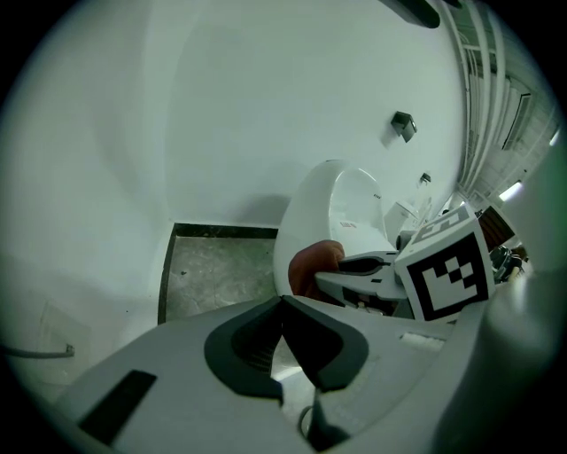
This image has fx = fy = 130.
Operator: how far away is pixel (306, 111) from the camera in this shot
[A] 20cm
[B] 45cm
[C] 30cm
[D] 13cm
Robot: B
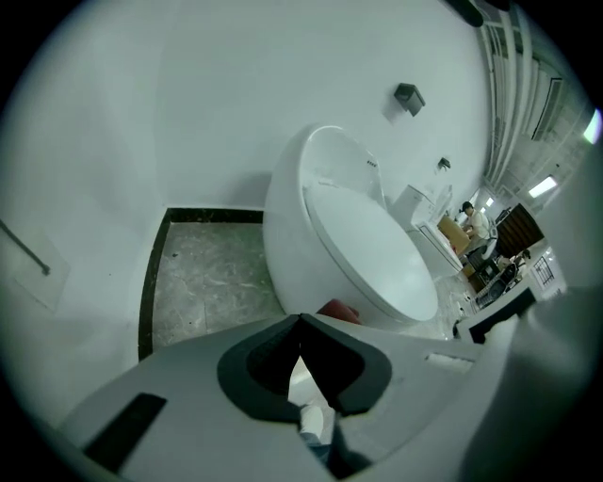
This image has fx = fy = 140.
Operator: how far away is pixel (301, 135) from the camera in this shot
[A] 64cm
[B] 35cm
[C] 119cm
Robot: B
